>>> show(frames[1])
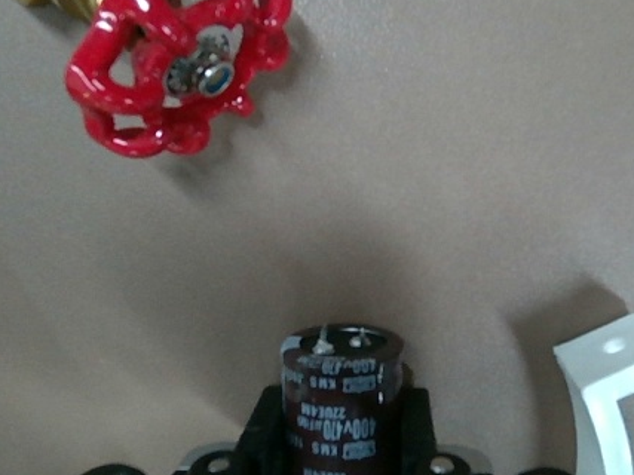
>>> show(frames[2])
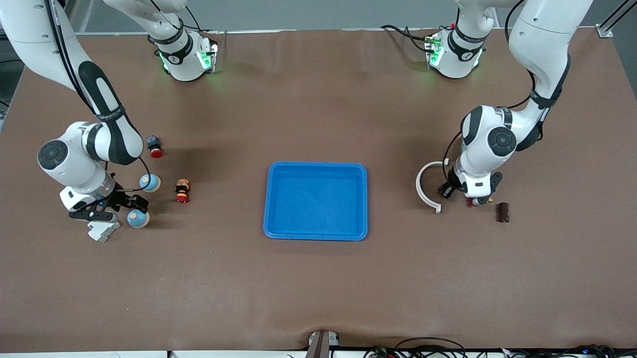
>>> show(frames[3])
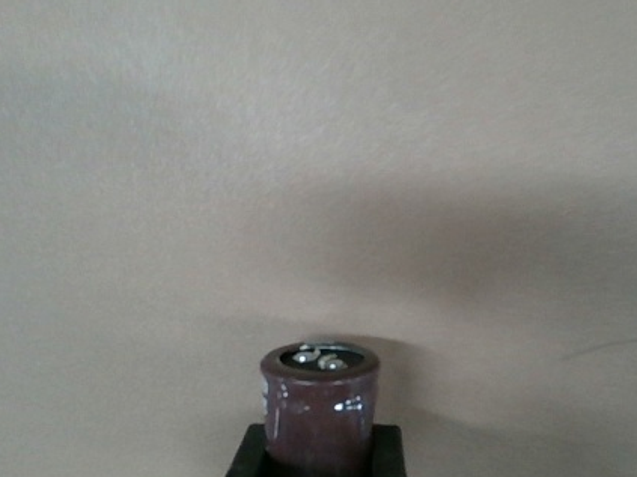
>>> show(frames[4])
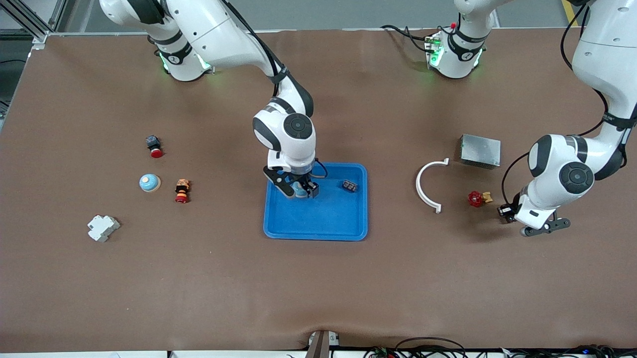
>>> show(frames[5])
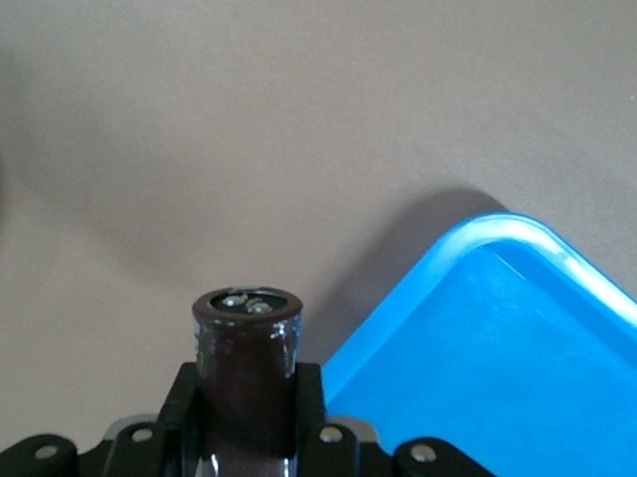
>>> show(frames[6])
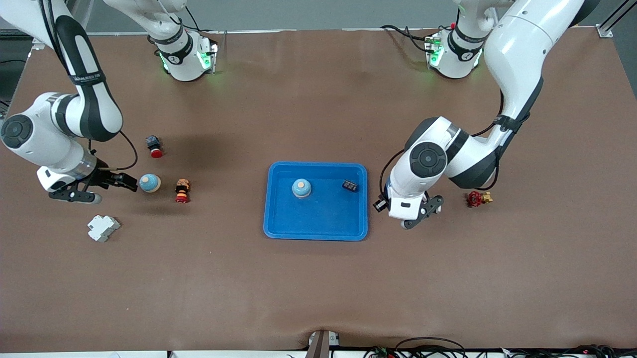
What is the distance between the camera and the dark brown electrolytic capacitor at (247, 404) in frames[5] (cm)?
The depth is 13.6 cm.

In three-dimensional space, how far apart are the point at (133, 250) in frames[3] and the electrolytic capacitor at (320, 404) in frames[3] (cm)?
That's roughly 8.3 cm.

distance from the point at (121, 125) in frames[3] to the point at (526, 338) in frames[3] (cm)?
roughly 13.5 cm

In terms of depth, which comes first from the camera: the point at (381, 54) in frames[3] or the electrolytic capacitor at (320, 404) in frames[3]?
The electrolytic capacitor at (320, 404) in frames[3] is in front.

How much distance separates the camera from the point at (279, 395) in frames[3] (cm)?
It's 13.5 cm away.

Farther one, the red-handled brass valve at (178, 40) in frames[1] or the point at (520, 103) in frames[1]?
The point at (520, 103) in frames[1].

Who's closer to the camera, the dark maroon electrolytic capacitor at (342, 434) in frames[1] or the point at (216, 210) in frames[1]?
The dark maroon electrolytic capacitor at (342, 434) in frames[1] is nearer the lens.

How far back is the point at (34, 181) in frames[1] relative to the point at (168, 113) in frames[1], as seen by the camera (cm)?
It's 3.6 cm farther away.

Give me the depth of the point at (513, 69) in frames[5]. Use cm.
Approximately 25.5 cm.

